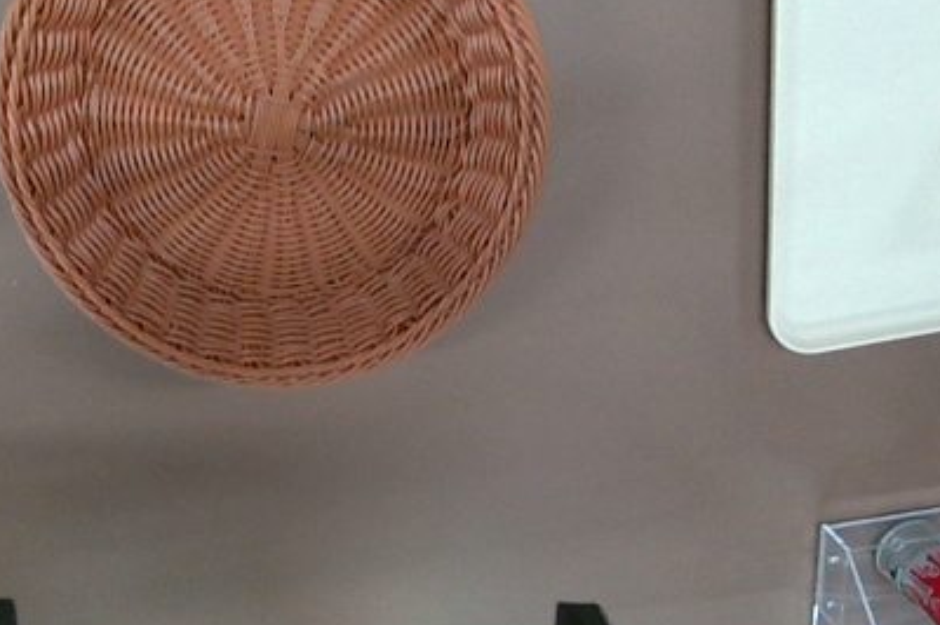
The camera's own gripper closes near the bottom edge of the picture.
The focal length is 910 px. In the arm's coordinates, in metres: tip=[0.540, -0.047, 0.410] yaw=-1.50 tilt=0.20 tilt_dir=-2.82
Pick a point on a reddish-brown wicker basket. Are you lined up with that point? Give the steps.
Reddish-brown wicker basket: pixel (273, 90)
Going straight down, the gripper lands at: (301, 176)
Gap right in the picture ~ -0.013 m
Gap up in the picture ~ 0.050 m
Picture right, in the arm's axes = (cos(yaw), sin(yaw)) = (cos(-1.50), sin(-1.50)) = (0.071, -0.997)
Picture up, in the arm's axes = (-sin(yaw), cos(yaw)) = (0.997, 0.071)
Move = gap right * picture right + gap up * picture up = -0.013 * (0.071, -0.997) + 0.050 * (0.997, 0.071) = (0.049, 0.017) m
New position = tip + move = (0.540, -0.047) + (0.049, 0.017) = (0.589, -0.030) m
Length of the move = sqrt(0.049**2 + 0.017**2) = 0.052 m
Lined up (within 0.02 m)? 0.052 >= 0.02, so no
